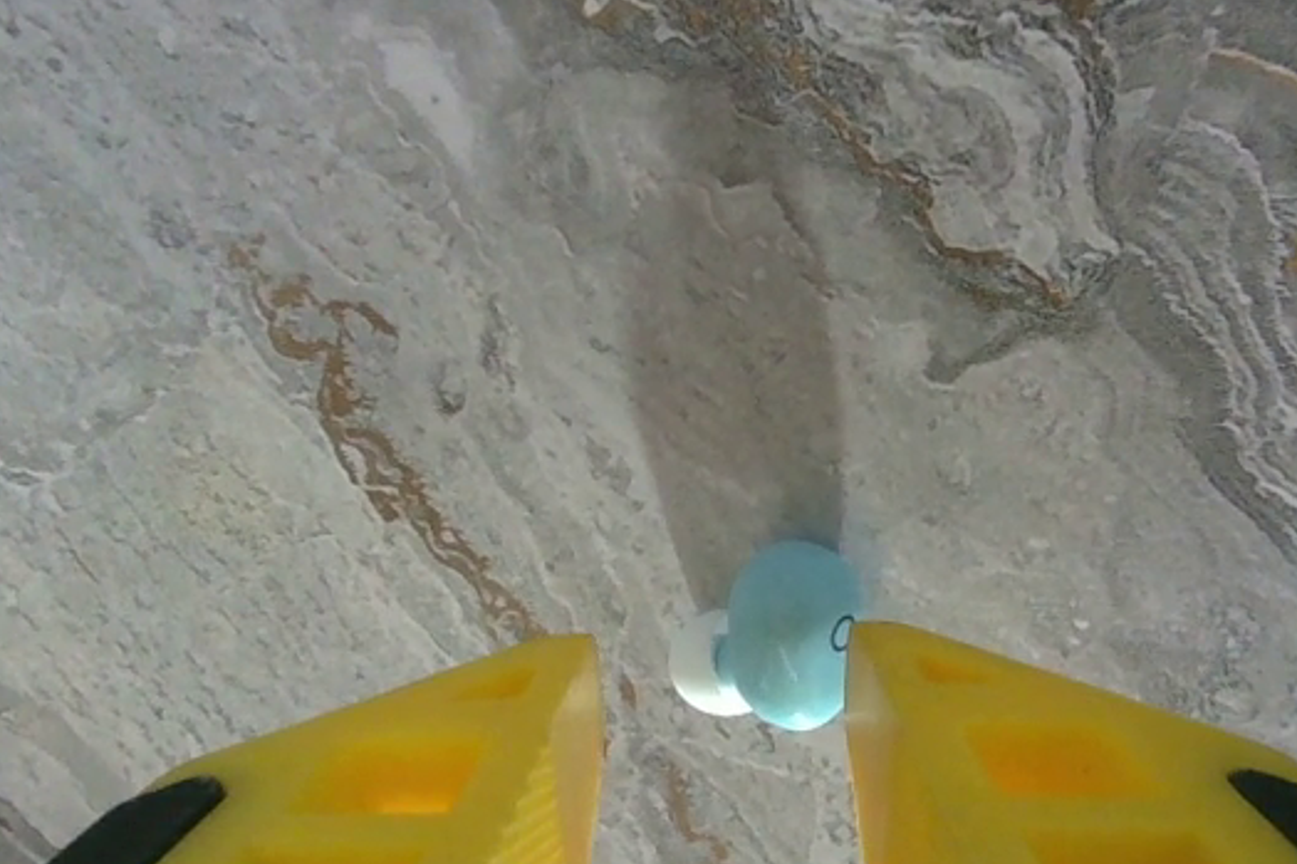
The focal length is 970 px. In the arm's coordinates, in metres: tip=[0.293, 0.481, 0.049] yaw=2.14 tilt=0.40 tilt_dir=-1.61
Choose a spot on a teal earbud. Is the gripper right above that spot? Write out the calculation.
Teal earbud: pixel (785, 635)
Going straight down, the gripper lands at: (769, 597)
Error right in the picture ≈ 0.002 m
Error up in the picture ≈ -0.004 m
Picture right, in the arm's axes = (cos(yaw), sin(yaw)) = (cos(2.14), sin(2.14)) = (-0.539, 0.842)
Picture up, in the arm's axes = (-sin(yaw), cos(yaw)) = (-0.842, -0.539)
Move = error right · picture right + error up · picture up = 0.002 · (-0.539, 0.842) + (-0.004) · (-0.842, -0.539) = (0.002, 0.004) m
Goal = tip + move = (0.293, 0.481) + (0.002, 0.004) = (0.295, 0.485) m
Distance to move = √(0.002² + 0.004²) = 0.004 m
Lined up (within 0.02 m)? 0.004 < 0.02, so yes
